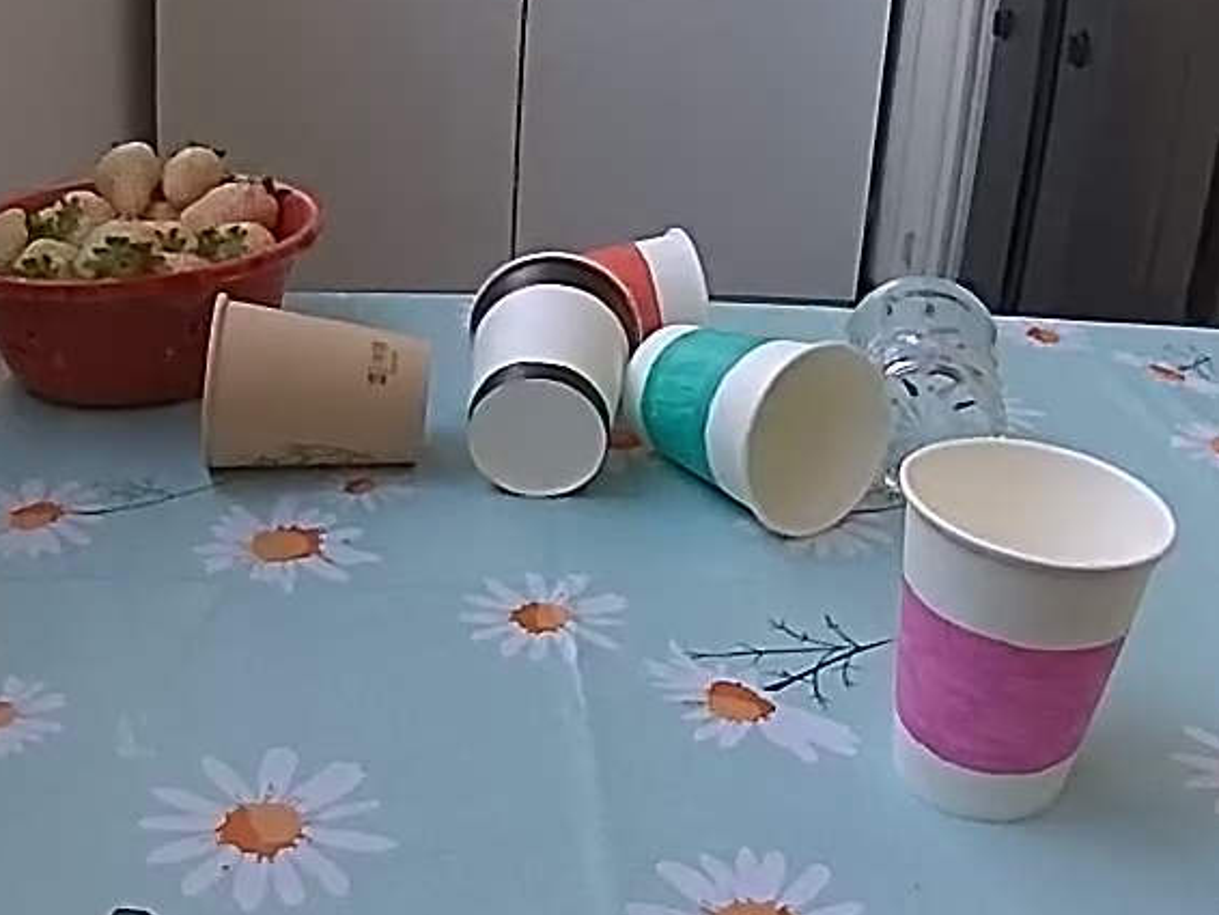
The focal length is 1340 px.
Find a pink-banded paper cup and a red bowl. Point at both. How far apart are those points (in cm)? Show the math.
Pink-banded paper cup: at (1002, 653), depth ≈ 33.7 cm
Red bowl: at (80, 343), depth ≈ 51.6 cm
Offset across the image ≈ 36.0 cm
Depth offset = 51.6 - 33.7 = 17.9 cm
Straight-line distance = √(offset across the image² + depth offset²) = √(36.0² + 17.9²) = 40.2 cm
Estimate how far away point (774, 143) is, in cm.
179.5
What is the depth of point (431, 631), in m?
0.427
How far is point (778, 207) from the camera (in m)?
1.842
